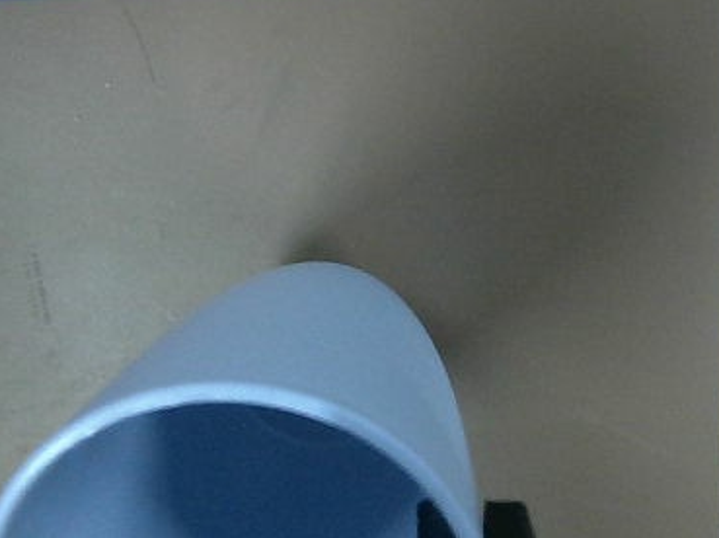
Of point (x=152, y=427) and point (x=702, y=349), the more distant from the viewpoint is point (x=702, y=349).
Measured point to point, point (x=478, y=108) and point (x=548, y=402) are 8.4 centimeters apart.
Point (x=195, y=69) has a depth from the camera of 23.1 centimeters.
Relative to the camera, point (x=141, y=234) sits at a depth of 24.6 centimeters.
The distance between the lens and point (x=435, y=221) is 23.8 centimeters.
